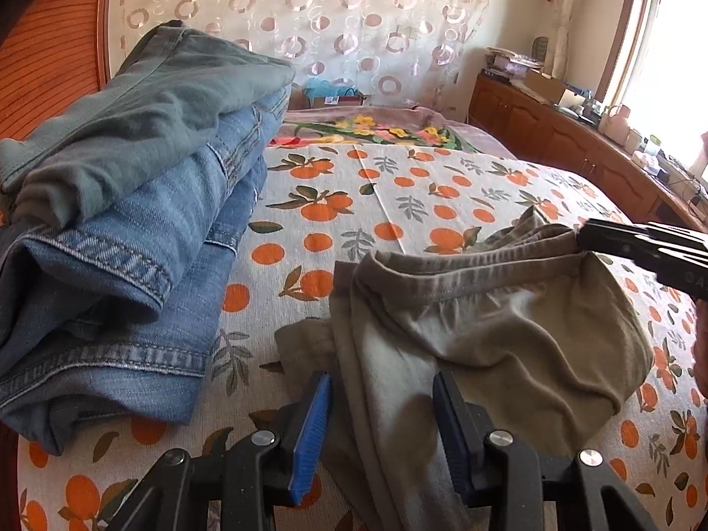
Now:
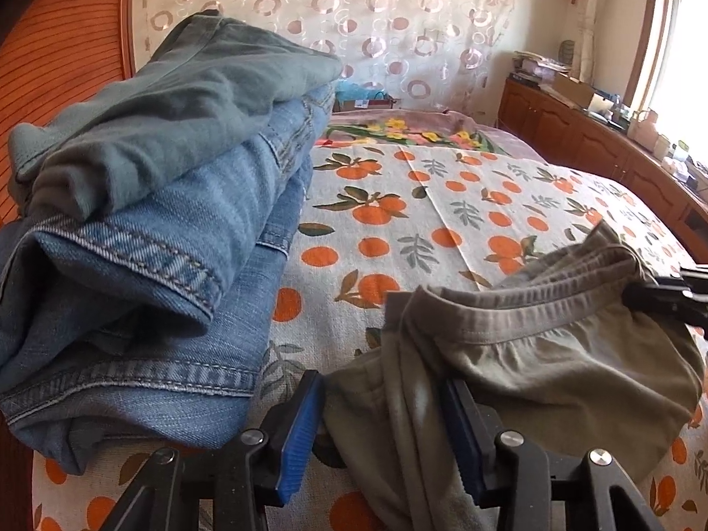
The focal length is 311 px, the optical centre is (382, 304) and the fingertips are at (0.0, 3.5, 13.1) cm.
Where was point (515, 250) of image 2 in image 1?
[457, 241]
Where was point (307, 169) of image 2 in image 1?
[260, 171]
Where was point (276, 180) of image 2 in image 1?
[222, 186]
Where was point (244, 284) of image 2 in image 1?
[195, 278]
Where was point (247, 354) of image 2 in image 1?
[197, 339]
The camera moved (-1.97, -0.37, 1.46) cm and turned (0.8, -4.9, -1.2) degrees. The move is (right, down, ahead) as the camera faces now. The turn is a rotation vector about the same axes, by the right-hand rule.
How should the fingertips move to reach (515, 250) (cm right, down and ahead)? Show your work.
Same point in image 1: (457, 241)
Lens distortion: too large to triangulate
Depth by eye ≈ 20.9 cm
Right of the camera ≈ 9.7 cm
Down from the camera ≈ -3.9 cm
Offset = (right, down, depth) − fingertips = (9.7, -3.9, 20.9) − (0.0, 3.5, 13.1) = (9.7, -7.4, 7.8) cm
Between the fingers? no
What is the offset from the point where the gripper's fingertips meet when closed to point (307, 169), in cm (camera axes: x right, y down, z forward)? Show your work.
Same point in image 1: (260, 171)
Lens distortion: too large to triangulate
Depth by eye ≈ 20.1 cm
Right of the camera ≈ -5.3 cm
Down from the camera ≈ -9.7 cm
Offset = (right, down, depth) − fingertips = (-5.3, -9.7, 20.1) − (0.0, 3.5, 13.1) = (-5.3, -13.2, 7.0) cm
Between the fingers? no
